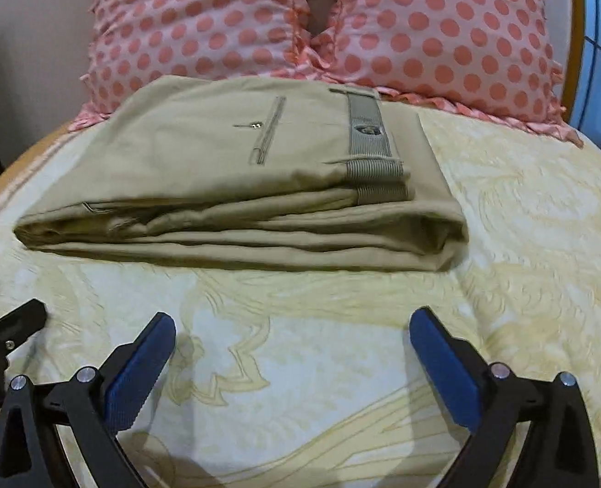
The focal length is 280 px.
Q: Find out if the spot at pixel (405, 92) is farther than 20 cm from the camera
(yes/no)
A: Yes.
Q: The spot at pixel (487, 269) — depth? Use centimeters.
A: 12.9
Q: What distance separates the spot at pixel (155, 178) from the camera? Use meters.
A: 0.157
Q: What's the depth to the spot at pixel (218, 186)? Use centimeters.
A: 14.5
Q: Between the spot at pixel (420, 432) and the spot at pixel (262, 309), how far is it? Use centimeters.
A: 9.0
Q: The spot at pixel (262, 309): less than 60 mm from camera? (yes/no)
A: No.
